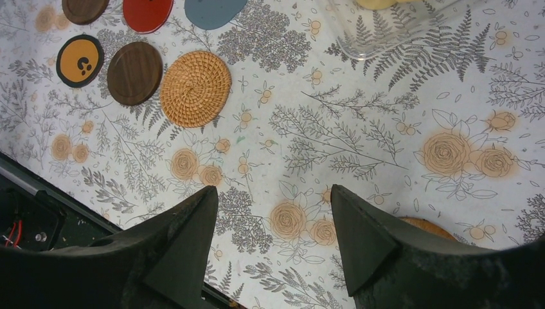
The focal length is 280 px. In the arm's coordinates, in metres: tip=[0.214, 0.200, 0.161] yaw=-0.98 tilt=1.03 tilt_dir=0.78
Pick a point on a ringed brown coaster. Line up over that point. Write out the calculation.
Ringed brown coaster: pixel (195, 86)
Going straight down, the gripper lands at: (318, 192)
Offset right in the image ≈ -0.148 m
Offset up in the image ≈ 0.132 m
Image right, in the arm's axes = (cos(yaw), sin(yaw)) = (cos(-0.98), sin(-0.98)) = (0.557, -0.830)
Image up, in the arm's axes = (-sin(yaw), cos(yaw)) = (0.830, 0.557)
Move = offset right × image right + offset up × image up = -0.148 × (0.557, -0.830) + 0.132 × (0.830, 0.557) = (0.027, 0.196) m
New position = tip + move = (0.214, 0.200) + (0.027, 0.196) = (0.241, 0.396) m
Length of the move = √(0.027² + 0.196²) = 0.198 m
Lined up to begin with (within 0.02 m)? 0.198 ≥ 0.02, so no
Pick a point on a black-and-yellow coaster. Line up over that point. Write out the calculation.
Black-and-yellow coaster: pixel (80, 58)
Going straight down, the gripper lands at: (318, 192)
Offset right in the image ≈ -0.350 m
Offset up in the image ≈ 0.201 m
Image right, in the arm's axes = (cos(yaw), sin(yaw)) = (cos(-0.98), sin(-0.98)) = (0.557, -0.830)
Image up, in the arm's axes = (-sin(yaw), cos(yaw)) = (0.830, 0.557)
Move = offset right × image right + offset up × image up = -0.350 × (0.557, -0.830) + 0.201 × (0.830, 0.557) = (-0.028, 0.402) m
New position = tip + move = (0.214, 0.200) + (-0.028, 0.402) = (0.186, 0.602) m
Length of the move = √((-0.028)² + 0.402²) = 0.403 m
Lined up to begin with (within 0.02 m)? 0.403 ≥ 0.02, so no
